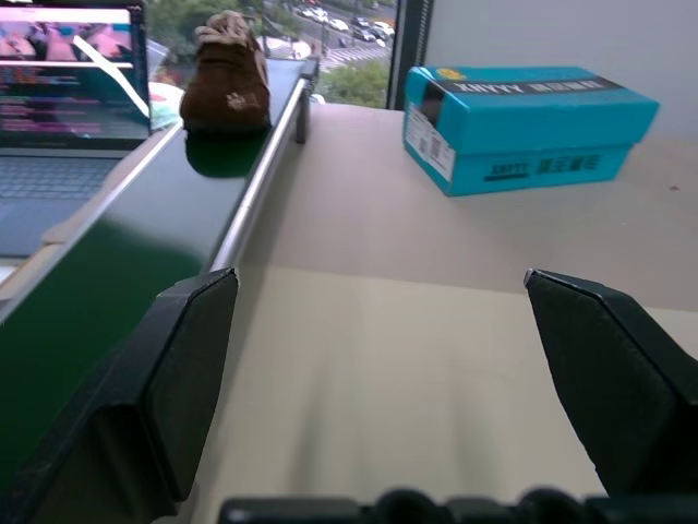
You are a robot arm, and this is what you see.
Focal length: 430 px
Query: how far away is the spot at pixel (398, 78) from the camera in this shot
Result: 795 mm.
Query: camera to the spot at pixel (373, 285) distance pls
Result: 324 mm.
Query: between the spot at pixel (442, 174) and the spot at pixel (232, 394) which is further from camera
Result: The spot at pixel (442, 174).
Query: Would you say the spot at pixel (124, 197) is behind the spot at pixel (281, 273), depth-wise, from the camera's view? Return a boolean.
Result: False
